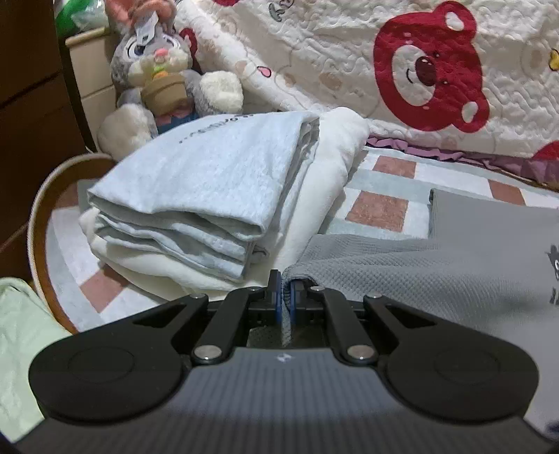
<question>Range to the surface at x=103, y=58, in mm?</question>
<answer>445 mm</answer>
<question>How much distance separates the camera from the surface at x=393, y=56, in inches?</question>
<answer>14.5 in</answer>
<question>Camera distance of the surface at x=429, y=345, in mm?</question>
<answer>54 mm</answer>
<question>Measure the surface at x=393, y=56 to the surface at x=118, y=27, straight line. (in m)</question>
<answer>0.613 m</answer>
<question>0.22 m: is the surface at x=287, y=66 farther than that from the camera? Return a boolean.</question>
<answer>true</answer>
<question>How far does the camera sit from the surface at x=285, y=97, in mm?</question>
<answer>519 mm</answer>
